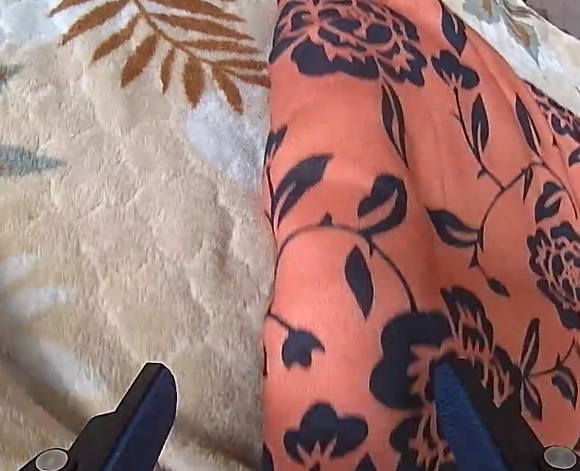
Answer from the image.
What's the camera depth reading for the orange floral garment located at 412,223?
Options: 13 cm | 7 cm
Answer: 13 cm
What's the camera depth reading for the leaf-print blanket located at 4,186?
Options: 14 cm | 21 cm
Answer: 14 cm
What's the camera depth reading for the point at 187,191?
Options: 17 cm | 32 cm
Answer: 17 cm
What's the camera depth reading for the point at 48,35?
Options: 16 cm | 30 cm
Answer: 16 cm
What's the camera depth reading for the point at 554,76?
Options: 39 cm | 24 cm | 62 cm
Answer: 39 cm
What's the camera depth reading for the point at 238,413?
Options: 15 cm | 73 cm | 43 cm | 25 cm
Answer: 15 cm
How far away from the viewer does the point at 189,421 sit?
Options: 2 cm | 14 cm | 7 cm | 4 cm
Answer: 14 cm
depth check: the point at 178,456 beyond the point at 526,295?
Options: Yes | No
Answer: No
